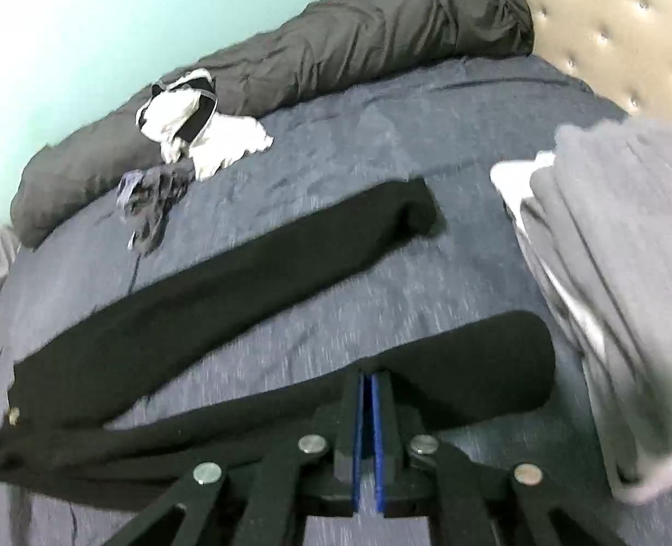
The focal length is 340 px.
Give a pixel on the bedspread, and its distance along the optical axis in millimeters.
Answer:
(476, 137), 481 millimeters

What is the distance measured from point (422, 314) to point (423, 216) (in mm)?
117

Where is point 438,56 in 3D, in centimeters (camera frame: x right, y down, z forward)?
(23.7, -53.9, 67.2)

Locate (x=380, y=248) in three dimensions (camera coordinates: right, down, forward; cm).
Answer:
(5.2, -2.8, 38.7)

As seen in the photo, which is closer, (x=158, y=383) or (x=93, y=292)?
(x=158, y=383)

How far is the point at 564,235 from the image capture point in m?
0.177

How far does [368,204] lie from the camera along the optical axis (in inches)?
15.77

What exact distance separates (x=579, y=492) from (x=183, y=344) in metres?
0.459

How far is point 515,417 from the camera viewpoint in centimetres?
23.8

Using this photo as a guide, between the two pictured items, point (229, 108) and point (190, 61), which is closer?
point (229, 108)

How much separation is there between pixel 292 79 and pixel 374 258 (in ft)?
1.839

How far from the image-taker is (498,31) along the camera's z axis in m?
0.553

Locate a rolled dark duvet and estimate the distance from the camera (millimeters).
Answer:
(312, 55), 672 millimeters

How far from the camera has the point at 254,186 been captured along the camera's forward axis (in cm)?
58.6

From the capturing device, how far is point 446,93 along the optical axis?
0.597 m

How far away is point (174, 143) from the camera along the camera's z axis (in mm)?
741

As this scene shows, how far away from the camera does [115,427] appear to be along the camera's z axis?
35.8 cm

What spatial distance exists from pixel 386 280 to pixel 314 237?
10.9 cm

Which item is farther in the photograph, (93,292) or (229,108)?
(229,108)

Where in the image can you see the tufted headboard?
(667, 38)
